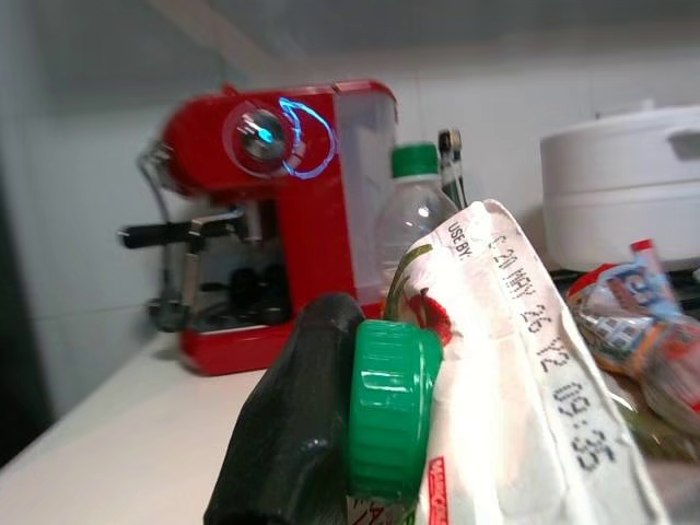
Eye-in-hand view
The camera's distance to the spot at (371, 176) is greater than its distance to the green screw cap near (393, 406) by 15.1 inches.
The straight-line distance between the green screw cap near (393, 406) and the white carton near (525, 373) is 0.8 inches.
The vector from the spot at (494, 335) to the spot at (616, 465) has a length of 1.0 inches.
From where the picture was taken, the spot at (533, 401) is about 2.4 inches away.
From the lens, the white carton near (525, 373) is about 2.5 inches away.
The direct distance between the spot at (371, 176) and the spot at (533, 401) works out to 15.7 inches.
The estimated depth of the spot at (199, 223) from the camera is 17.3 inches.
